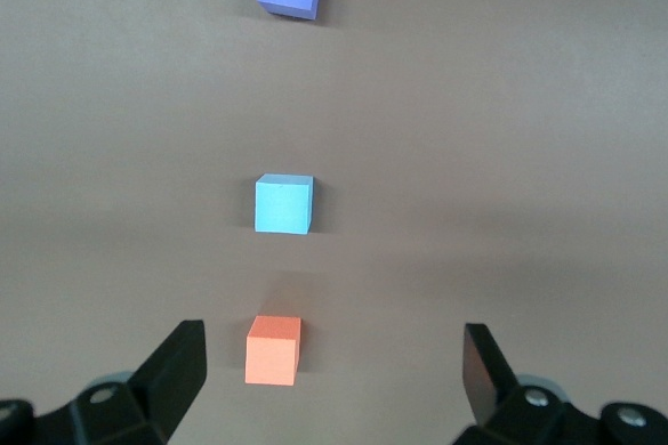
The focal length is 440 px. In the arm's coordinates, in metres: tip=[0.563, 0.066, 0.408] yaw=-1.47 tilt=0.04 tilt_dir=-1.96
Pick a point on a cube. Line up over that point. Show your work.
Cube: pixel (272, 339)
Spot straight below the gripper: (345, 176)
Gap right in the picture ≈ -0.095 m
Gap up in the picture ≈ -0.195 m
Picture right, in the arm's axes = (cos(yaw), sin(yaw)) = (cos(-1.47), sin(-1.47)) = (0.101, -0.995)
Picture up, in the arm's axes = (-sin(yaw), cos(yaw)) = (0.995, 0.101)
Move = gap right × picture right + gap up × picture up = -0.095 × (0.101, -0.995) + (-0.195) × (0.995, 0.101) = (-0.204, 0.075) m
Target = tip + move = (0.563, 0.066) + (-0.204, 0.075) = (0.359, 0.141) m
Distance to move = √((-0.204)² + 0.075²) = 0.217 m
Lined up before the move (within 0.02 m)? 0.217 ≥ 0.02, so no
